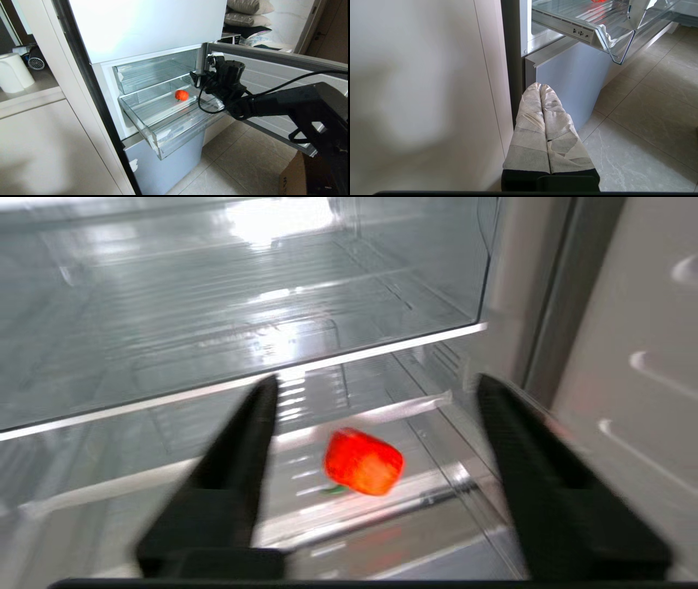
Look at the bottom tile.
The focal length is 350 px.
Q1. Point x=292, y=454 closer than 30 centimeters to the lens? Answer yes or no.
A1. no

